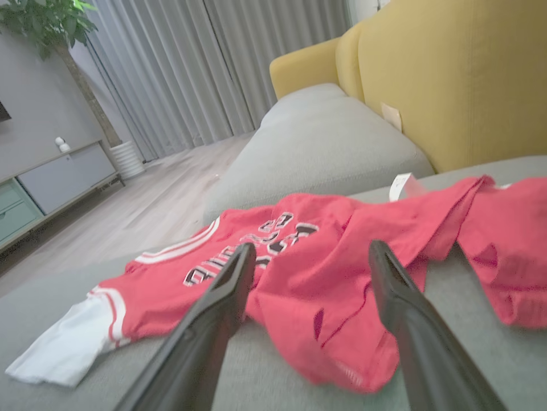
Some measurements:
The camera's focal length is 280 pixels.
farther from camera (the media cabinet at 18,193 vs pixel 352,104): the media cabinet at 18,193
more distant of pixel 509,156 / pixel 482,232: pixel 509,156
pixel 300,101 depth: 1.9 metres
